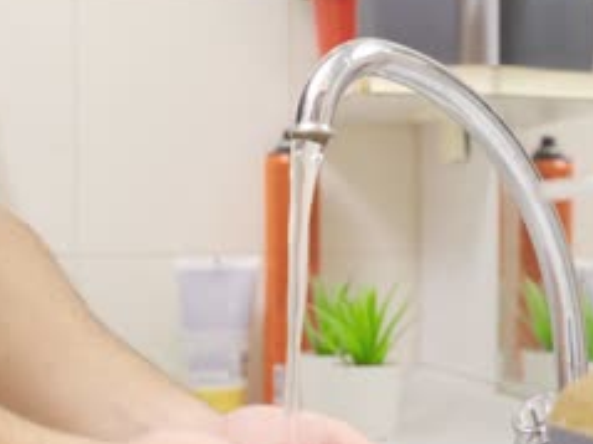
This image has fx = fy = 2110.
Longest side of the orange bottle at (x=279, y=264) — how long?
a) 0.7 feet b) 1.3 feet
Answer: a) 0.7 feet
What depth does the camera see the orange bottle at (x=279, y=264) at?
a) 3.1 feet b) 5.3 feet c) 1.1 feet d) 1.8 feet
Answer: b) 5.3 feet
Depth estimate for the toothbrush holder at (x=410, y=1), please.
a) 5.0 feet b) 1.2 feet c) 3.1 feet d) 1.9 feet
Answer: a) 5.0 feet
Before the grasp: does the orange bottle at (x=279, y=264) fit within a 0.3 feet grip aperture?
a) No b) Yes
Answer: b) Yes
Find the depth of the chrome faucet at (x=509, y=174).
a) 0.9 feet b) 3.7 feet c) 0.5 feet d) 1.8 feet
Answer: b) 3.7 feet
